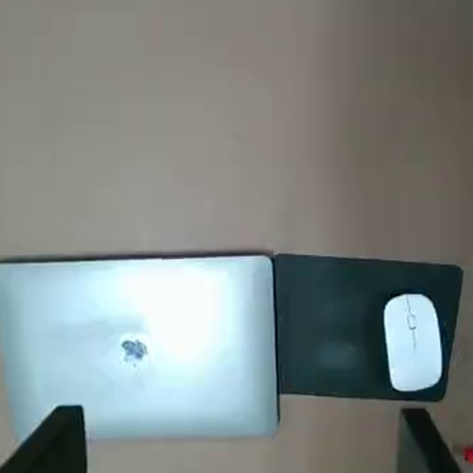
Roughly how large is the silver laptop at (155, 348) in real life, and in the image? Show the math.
Real span ≈ 30.2 cm
Endpoints: (2, 352), (273, 345)
Span in the image = √((273 - 2)² + (352 - 345)²) = 271 px
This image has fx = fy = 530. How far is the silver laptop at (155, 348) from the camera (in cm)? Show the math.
Distance from the camera = focal length · real span / span in the image = 530 · 30.2 / 271 = 59.1 cm
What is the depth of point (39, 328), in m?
0.58
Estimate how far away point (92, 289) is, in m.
0.57
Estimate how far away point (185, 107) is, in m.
0.54
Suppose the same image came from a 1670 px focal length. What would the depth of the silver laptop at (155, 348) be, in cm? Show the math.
Distance from the camera = focal length · real span / span in the image = 1670 · 30.2 / 271 = 186.1 cm
